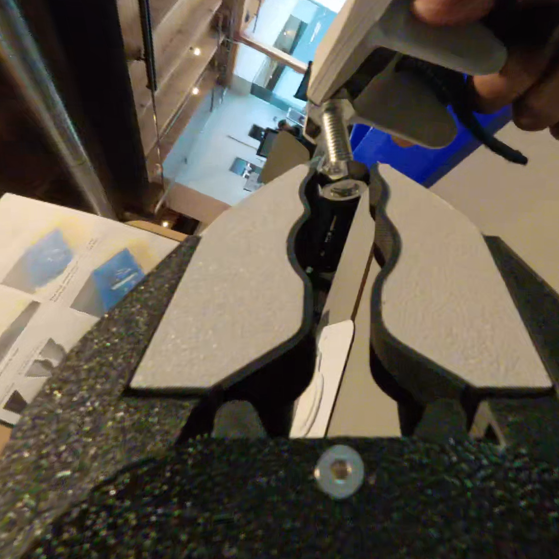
**Question:** Estimate how far from the lens the spot at x=449, y=538 is.
**Answer:** 49 millimetres

**Question:** 120 millimetres: is the spot at x=276, y=352 farther than that from the camera? (Y/N)
**Answer:** N

**Question:** I want to know how far the spot at x=24, y=339 is from the spot at x=514, y=436.
**Answer:** 676 millimetres

**Question:** The spot at x=482, y=555 is how far from the camera?
**Answer:** 47 millimetres

**Question:** Estimate how far from the lens the spot at x=212, y=256 is.
**Answer:** 93 millimetres

**Question:** Which of the spot at x=24, y=339 or the spot at x=514, y=436 is the shorter distance from the camera?
**Answer:** The spot at x=514, y=436

**Question:** Determine whether the spot at x=137, y=312 is positioned at a distance of less than 30 millimetres from the camera. (Y/N)
**Answer:** N

**Question:** How far apart are the spot at x=276, y=352 and the spot at x=449, y=538 in real space, point to point?
**Answer:** 36 millimetres

